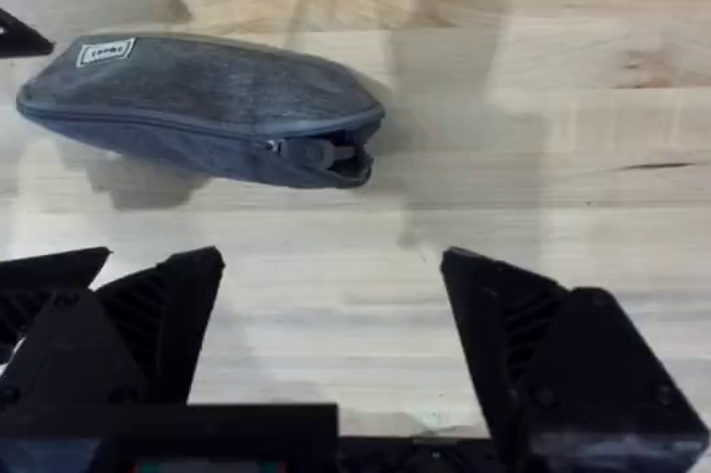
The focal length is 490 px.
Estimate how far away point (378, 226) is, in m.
0.400
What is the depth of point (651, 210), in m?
0.378
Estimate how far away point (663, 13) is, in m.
0.326
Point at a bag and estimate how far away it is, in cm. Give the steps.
Position in the image: (254, 113)
Edges: (38, 74), (371, 135)
Size in pixels = sqrt((371 - 38)^2 + (135 - 74)^2) = 339 px
Actual size: about 21.3 cm
Depth = focal length * actual size / size in pixels = 490 * 21.3 / 339 = 30.8 cm
